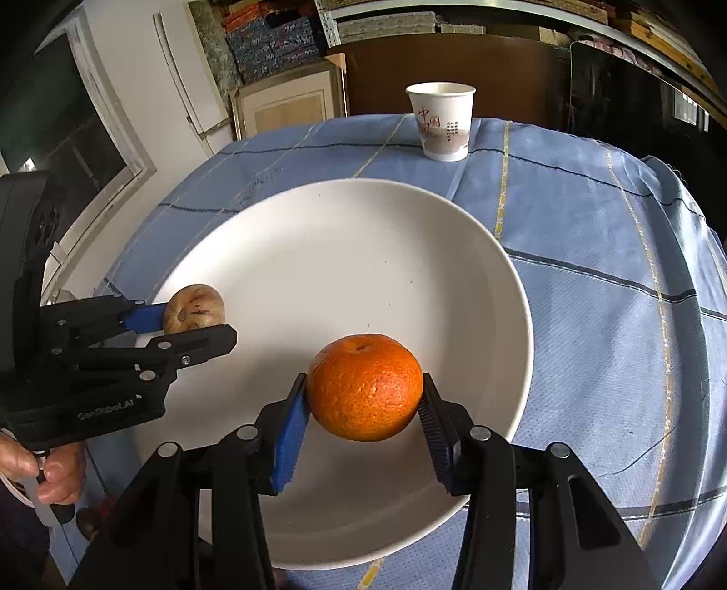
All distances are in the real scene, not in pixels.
Query: Compute the norm of the vector from pixel column 273, row 170 to pixel column 428, row 123.
Result: 0.218 m.
Query: Pixel column 547, row 140 to pixel column 223, row 230, how far?
Result: 0.399 m.
Query: camera to pixel column 273, row 170 distance pls
Result: 0.339 m.
